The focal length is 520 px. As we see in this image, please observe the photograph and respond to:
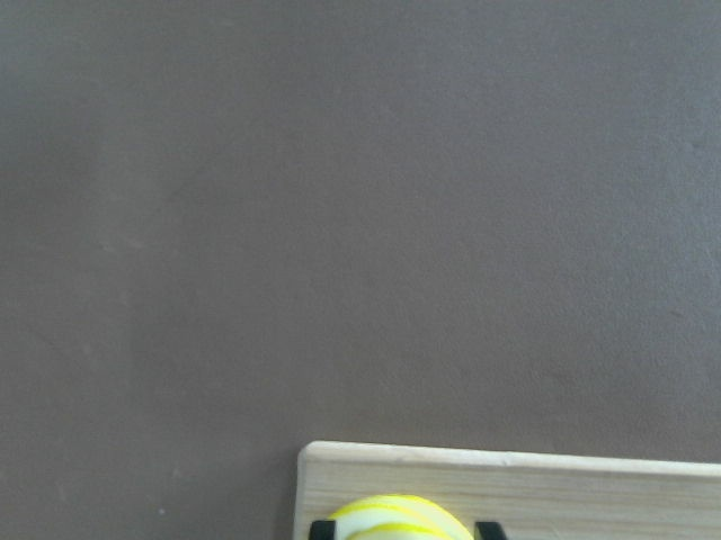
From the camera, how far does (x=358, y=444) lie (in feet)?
0.588

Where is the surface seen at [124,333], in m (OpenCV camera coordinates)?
(-0.091, 0.025, 0.200)

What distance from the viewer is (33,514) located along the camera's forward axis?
0.625ft

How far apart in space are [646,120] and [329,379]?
0.153 m

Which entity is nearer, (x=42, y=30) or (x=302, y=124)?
(x=302, y=124)

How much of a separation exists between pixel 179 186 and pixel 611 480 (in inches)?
7.37

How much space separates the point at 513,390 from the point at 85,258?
0.564 ft

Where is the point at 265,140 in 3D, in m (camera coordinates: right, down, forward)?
(-0.039, -0.052, 0.210)

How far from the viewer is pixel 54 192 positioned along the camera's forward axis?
0.214m

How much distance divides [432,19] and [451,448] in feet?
0.550

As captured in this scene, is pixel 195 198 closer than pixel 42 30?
Yes

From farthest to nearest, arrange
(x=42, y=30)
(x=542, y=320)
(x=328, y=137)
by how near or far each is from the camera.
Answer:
(x=42, y=30) → (x=328, y=137) → (x=542, y=320)

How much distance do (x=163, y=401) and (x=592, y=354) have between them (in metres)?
0.156

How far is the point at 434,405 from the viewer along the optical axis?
0.184 m

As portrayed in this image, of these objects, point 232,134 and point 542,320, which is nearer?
point 542,320

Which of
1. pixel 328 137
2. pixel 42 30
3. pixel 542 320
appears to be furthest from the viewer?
pixel 42 30

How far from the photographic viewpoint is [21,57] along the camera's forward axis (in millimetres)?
229

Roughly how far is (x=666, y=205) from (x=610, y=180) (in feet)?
0.071

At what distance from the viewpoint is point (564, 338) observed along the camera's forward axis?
7.27 inches

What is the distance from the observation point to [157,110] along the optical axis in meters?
0.217

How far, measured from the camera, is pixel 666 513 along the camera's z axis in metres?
0.160

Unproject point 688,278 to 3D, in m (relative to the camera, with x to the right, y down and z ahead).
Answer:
(0.116, 0.004, 0.184)

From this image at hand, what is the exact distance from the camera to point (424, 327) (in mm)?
190
